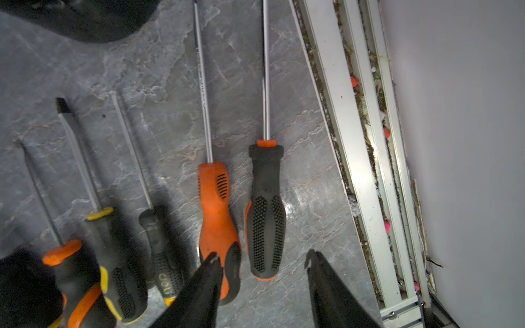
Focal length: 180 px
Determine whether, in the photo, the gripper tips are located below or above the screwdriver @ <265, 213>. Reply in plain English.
The gripper tips appear below the screwdriver @ <265, 213> in the photo.
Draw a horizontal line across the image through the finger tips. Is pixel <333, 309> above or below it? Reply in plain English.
In the image, pixel <333, 309> is below the finger tips.
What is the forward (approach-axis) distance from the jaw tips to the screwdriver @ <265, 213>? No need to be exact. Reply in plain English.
3 cm in the pointing direction.
